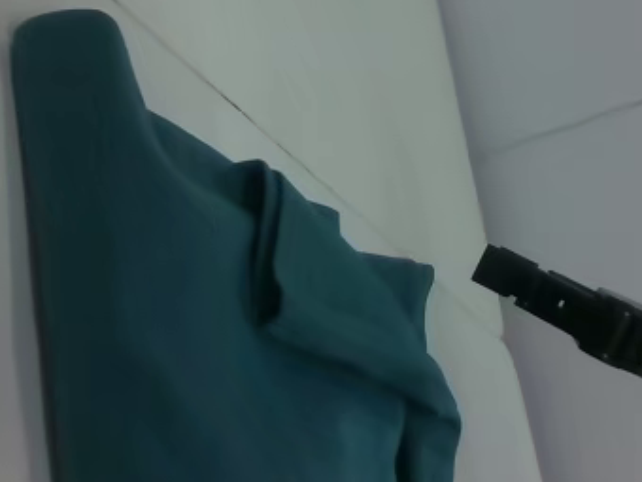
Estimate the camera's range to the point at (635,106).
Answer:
39.5 inches
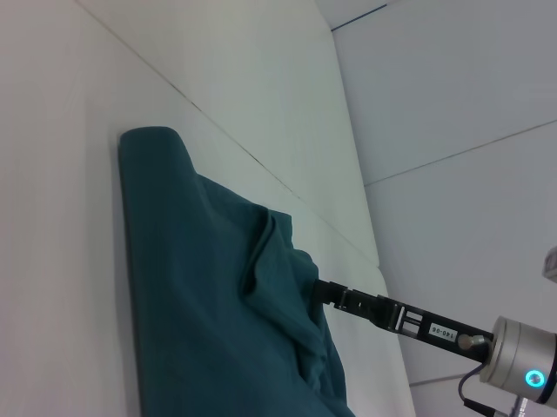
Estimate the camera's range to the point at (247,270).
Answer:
15.9 inches
